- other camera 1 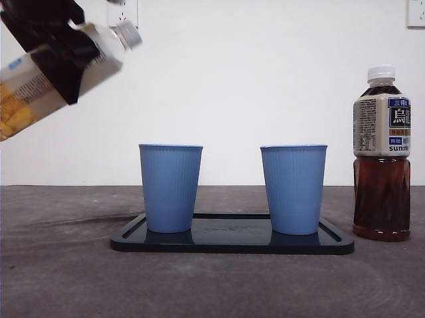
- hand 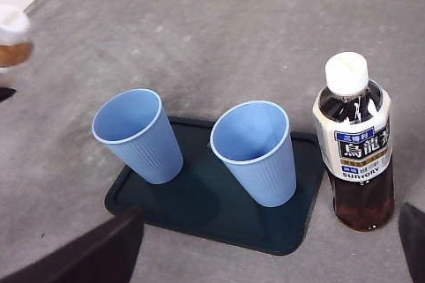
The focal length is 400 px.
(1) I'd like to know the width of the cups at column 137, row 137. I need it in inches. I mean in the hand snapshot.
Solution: 3.1 inches
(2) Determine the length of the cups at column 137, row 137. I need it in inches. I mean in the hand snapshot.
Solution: 4.7 inches
